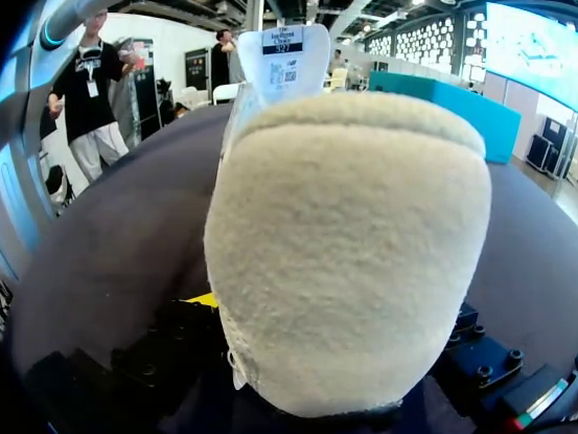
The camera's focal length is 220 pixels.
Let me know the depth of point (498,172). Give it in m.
0.289 metres.

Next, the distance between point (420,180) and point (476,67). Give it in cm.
685.1 centimetres.

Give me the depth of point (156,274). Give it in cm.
15.1 centimetres.

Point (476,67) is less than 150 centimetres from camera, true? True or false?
False.

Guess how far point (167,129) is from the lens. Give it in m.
0.542 metres.

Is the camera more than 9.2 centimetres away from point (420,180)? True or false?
False.

